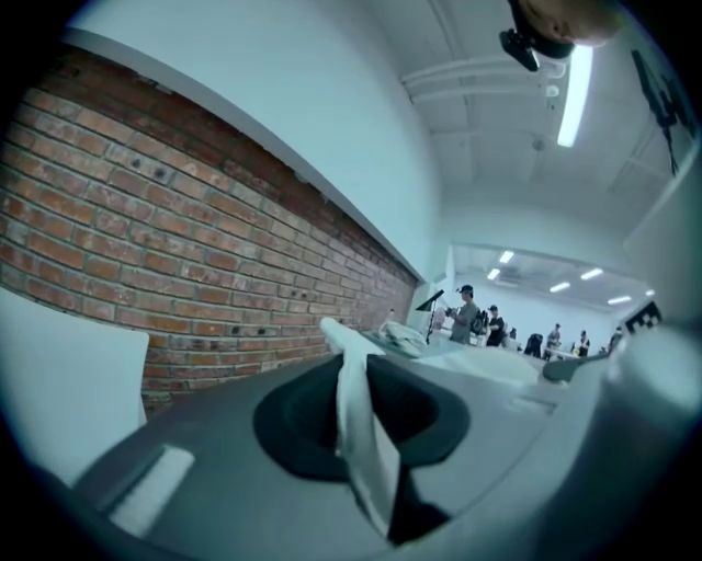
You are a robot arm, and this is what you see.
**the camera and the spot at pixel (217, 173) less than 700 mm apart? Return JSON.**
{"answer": true}

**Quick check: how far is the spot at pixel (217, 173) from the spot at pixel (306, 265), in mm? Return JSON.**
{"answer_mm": 495}

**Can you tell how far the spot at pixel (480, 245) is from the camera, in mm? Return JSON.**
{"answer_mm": 1984}

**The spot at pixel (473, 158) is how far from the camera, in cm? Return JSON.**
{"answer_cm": 170.1}

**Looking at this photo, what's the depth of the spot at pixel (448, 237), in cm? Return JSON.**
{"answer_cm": 221.0}

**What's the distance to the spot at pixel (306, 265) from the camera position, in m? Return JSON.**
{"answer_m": 0.737}

